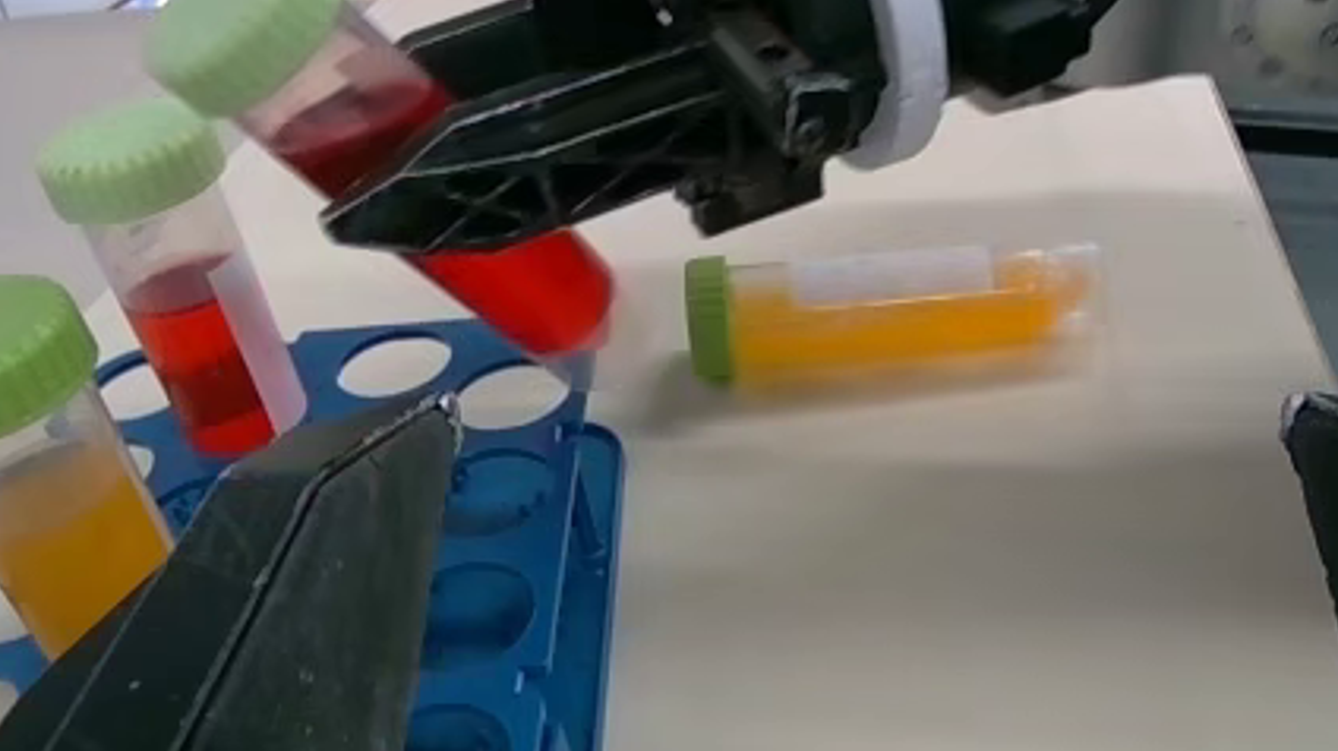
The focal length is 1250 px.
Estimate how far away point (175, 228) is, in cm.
25.6
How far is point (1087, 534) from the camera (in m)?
0.301
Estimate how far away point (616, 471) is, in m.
0.332
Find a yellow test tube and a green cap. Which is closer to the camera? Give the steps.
Yellow test tube: at (888, 313), depth ≈ 35.3 cm
Green cap: at (134, 162), depth ≈ 24.9 cm
Compare the depths: 24.9 < 35.3
Closer to the camera: green cap
